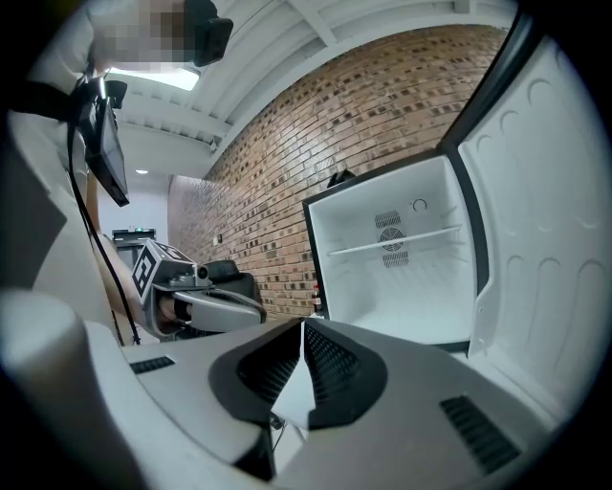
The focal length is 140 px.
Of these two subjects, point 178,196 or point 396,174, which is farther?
point 178,196

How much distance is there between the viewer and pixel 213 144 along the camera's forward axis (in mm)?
1489

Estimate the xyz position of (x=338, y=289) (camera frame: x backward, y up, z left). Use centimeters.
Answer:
(-44.6, -14.7, -11.1)

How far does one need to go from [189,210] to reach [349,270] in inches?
119.50

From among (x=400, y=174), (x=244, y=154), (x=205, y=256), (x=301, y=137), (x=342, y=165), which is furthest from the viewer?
(x=205, y=256)

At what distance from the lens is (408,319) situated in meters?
0.358

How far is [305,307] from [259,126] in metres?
1.503

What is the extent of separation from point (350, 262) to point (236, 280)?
92.9 cm

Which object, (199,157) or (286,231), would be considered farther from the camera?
(199,157)

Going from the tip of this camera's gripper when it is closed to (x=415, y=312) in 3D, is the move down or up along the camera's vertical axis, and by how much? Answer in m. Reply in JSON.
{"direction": "down", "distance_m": 0.169}

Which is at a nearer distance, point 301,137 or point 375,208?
point 375,208

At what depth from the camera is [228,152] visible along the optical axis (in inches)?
53.20

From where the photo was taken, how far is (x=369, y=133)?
0.584m

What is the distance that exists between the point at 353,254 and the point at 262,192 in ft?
2.724

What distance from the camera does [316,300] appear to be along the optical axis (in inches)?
26.20

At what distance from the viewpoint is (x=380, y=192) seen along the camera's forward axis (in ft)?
1.222

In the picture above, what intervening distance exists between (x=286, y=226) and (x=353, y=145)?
2.005 feet

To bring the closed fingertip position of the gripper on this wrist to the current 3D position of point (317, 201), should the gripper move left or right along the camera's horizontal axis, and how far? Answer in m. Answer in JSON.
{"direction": "right", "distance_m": 0.046}

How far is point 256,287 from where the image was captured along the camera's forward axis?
3.833ft

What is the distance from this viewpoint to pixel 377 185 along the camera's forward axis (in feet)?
1.084

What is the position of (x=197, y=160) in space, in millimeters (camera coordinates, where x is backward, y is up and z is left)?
(-1490, 1109, 1418)

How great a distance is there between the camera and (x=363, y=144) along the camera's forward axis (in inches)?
23.96

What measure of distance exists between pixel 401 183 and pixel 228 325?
1.491 feet

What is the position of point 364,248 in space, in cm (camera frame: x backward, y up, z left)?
(-37.6, -1.2, -16.4)

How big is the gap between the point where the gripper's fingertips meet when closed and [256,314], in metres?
0.051

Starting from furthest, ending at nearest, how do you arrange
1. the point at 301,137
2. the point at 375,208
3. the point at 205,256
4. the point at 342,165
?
1. the point at 205,256
2. the point at 301,137
3. the point at 342,165
4. the point at 375,208

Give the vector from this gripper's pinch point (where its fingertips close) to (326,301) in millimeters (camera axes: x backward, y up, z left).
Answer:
(-300, -119, -72)
